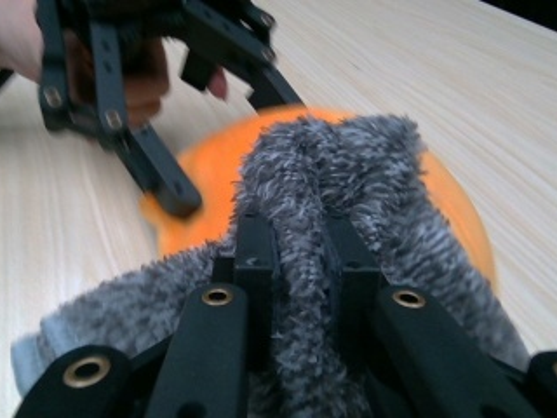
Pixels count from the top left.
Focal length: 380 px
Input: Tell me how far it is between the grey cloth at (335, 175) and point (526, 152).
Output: 26.6 cm
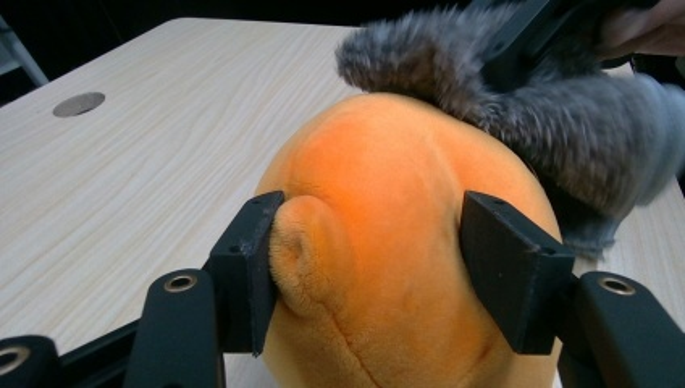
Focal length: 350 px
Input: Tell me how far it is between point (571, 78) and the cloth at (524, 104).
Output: 2.4 cm
